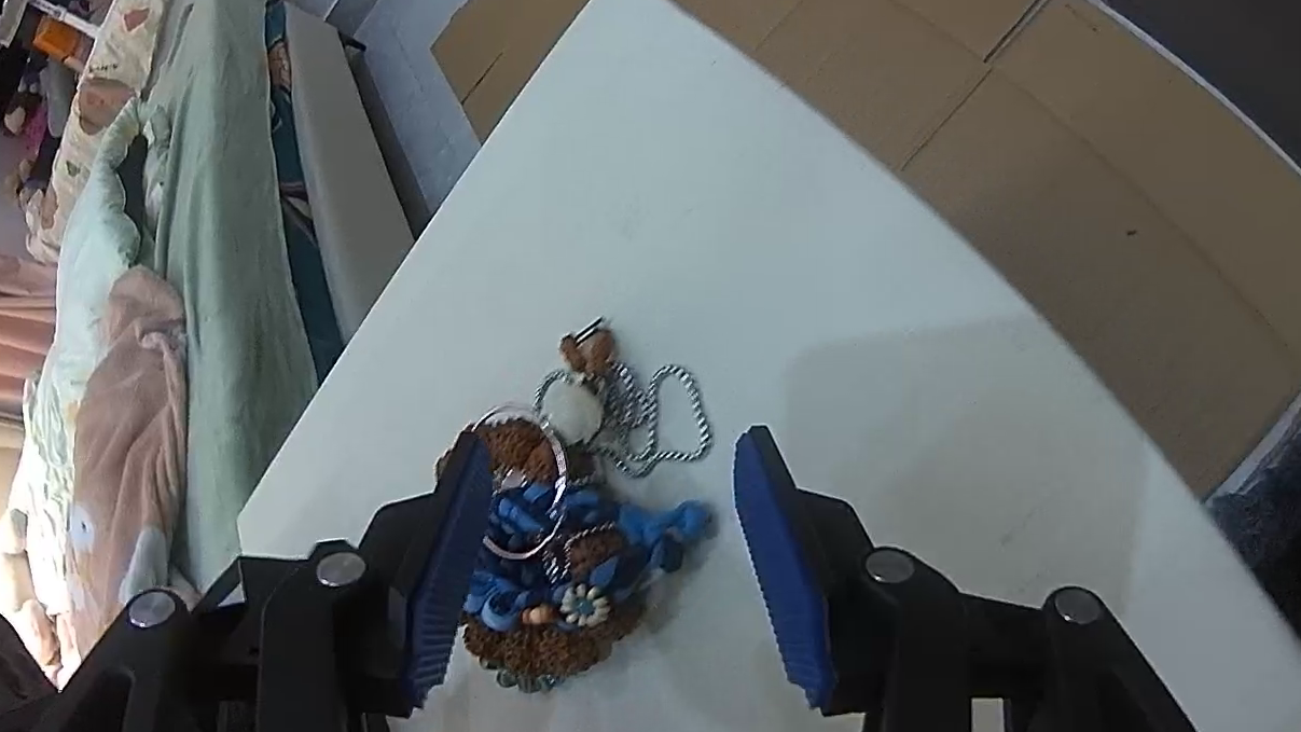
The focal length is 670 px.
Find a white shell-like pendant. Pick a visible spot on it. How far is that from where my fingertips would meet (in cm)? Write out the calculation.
Where the fingertips would meet: at (613, 454), depth ≈ 12.9 cm
White shell-like pendant: at (569, 406), depth ≈ 20.5 cm
Forward = object depth - fingertip depth = 20.5 - 12.9 = 7.6 cm
Right of the fingertips ≈ -1.3 cm
Down from the fingertips ≈ 0.6 cm
Distance = sqrt(forward^2 + right^2 + down^2) = sqrt(7.6^2 + (-1.3)^2 + 0.6^2) = 7.7 cm
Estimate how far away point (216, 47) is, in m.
0.97
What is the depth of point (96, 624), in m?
0.47
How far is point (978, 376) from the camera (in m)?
0.14
